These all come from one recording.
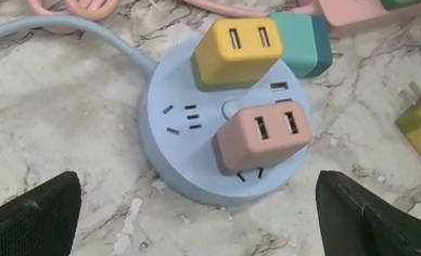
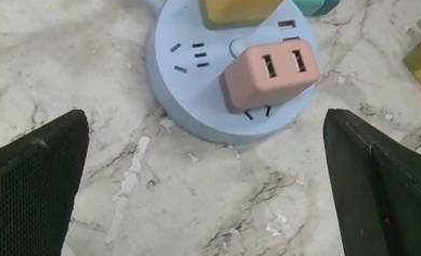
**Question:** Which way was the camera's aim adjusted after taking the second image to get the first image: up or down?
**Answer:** up

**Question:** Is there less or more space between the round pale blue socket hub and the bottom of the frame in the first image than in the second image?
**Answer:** less

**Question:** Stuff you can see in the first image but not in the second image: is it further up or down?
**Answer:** up

